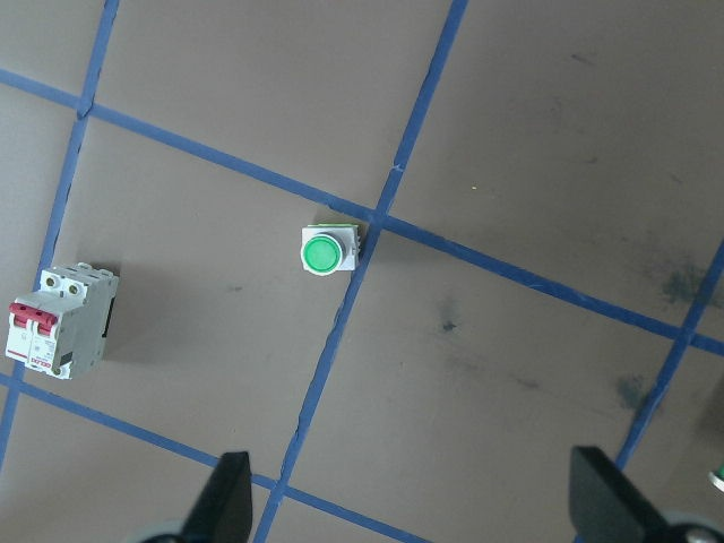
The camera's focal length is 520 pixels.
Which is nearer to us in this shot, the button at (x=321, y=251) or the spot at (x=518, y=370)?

the button at (x=321, y=251)

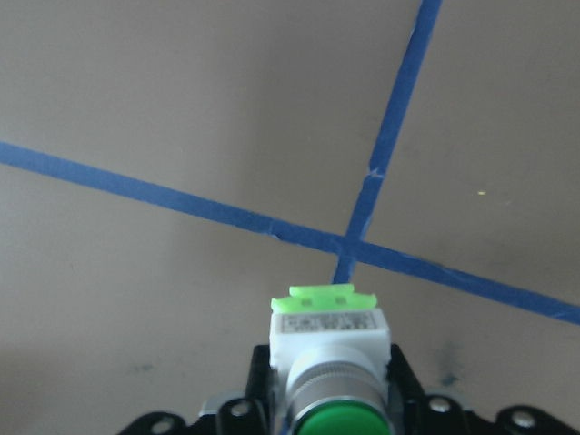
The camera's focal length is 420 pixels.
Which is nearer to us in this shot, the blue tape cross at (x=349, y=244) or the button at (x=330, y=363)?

the button

